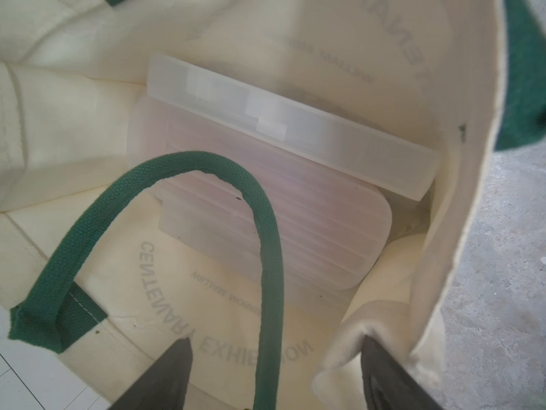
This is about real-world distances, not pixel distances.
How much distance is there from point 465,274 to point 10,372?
694 mm

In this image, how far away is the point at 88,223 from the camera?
0.139 meters

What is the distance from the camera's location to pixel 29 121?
15.0 cm

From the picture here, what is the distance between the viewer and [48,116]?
15.8 cm

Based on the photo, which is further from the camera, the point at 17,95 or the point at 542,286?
the point at 542,286

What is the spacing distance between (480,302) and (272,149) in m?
0.312

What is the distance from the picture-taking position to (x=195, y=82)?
0.168 meters

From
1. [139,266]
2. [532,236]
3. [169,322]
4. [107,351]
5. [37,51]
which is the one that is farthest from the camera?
[532,236]

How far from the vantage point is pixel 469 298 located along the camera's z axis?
0.896 ft

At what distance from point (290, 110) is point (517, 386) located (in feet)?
1.453

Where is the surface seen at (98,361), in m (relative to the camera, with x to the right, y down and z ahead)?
(-0.116, 0.098, 0.149)

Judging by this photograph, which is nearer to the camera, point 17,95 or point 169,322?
point 17,95

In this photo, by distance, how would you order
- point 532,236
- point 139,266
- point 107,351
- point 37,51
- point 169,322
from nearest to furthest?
point 37,51, point 107,351, point 169,322, point 139,266, point 532,236

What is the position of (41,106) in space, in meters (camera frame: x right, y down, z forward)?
(-0.150, -0.059, 0.152)

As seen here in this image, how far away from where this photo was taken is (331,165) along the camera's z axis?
0.515 feet

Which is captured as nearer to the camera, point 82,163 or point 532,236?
point 82,163

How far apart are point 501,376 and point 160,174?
46.6 cm

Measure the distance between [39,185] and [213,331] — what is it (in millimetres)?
170

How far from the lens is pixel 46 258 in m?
0.162

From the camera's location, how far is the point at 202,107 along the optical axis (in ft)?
0.566

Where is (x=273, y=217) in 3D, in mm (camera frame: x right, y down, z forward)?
(0, 8, 150)

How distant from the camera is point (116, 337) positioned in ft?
0.526

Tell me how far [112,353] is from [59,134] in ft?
0.498
